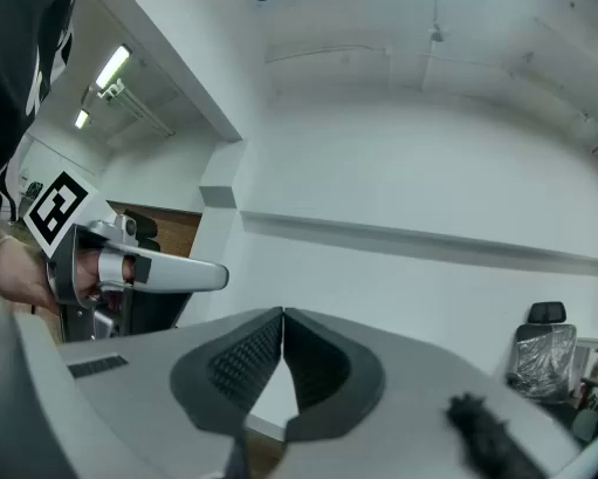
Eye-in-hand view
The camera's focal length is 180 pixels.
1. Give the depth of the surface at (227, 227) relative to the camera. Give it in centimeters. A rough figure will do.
142cm
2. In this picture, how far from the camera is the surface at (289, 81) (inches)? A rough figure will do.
64in
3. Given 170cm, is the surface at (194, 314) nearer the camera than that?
yes
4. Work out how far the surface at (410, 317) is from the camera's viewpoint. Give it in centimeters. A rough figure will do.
109cm
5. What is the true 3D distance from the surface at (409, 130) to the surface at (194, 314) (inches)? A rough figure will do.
95in
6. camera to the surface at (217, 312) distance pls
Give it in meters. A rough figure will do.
1.33m
